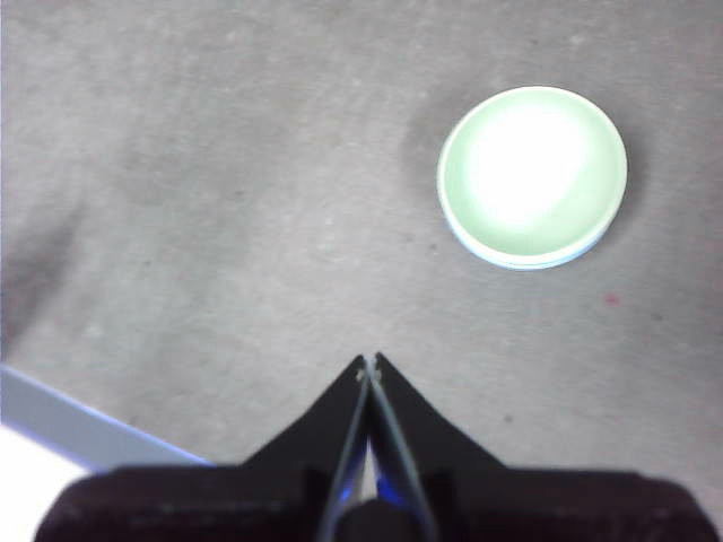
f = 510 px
- the spot at pixel x=677, y=121 camera distance: 46.6 centimetres
- the spot at pixel x=524, y=90 observed depth: 39.4 centimetres
- how much farther the spot at pixel x=220, y=338 is than the spot at pixel x=670, y=353: 8.2 centimetres
